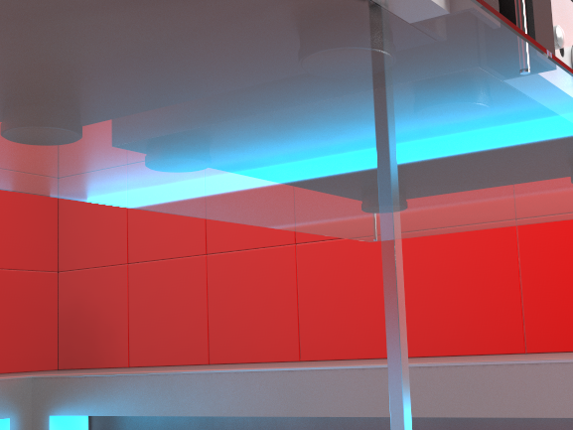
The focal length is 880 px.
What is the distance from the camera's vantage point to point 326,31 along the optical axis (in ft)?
1.41

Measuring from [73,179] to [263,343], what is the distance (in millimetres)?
3128

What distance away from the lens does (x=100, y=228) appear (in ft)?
14.8

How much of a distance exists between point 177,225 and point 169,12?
3839 mm

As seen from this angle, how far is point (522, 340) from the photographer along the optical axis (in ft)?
10.4

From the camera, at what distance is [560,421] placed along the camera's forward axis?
2.47 metres

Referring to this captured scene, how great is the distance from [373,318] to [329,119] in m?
3.00

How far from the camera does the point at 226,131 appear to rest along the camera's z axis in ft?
2.06

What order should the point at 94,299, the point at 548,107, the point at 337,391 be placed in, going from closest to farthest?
the point at 548,107 < the point at 337,391 < the point at 94,299

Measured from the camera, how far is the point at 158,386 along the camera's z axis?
311cm

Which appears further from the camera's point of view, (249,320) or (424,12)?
(249,320)

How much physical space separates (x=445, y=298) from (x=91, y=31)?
10.0 ft

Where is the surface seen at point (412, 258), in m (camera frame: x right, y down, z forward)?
(0.50, 0.17, 3.47)

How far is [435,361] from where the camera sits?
2699 mm

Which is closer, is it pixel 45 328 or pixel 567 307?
pixel 567 307

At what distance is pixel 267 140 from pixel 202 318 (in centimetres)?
347

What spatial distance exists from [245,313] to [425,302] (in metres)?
0.89

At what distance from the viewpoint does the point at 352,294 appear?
361 centimetres

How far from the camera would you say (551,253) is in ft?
10.3

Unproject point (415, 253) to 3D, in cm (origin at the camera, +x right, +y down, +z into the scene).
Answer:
(51, 15, 346)

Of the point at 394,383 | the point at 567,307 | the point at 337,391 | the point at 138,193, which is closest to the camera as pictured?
the point at 138,193

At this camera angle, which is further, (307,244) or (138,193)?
(307,244)

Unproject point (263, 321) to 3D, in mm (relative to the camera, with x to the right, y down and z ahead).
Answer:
(-98, 464, 3862)
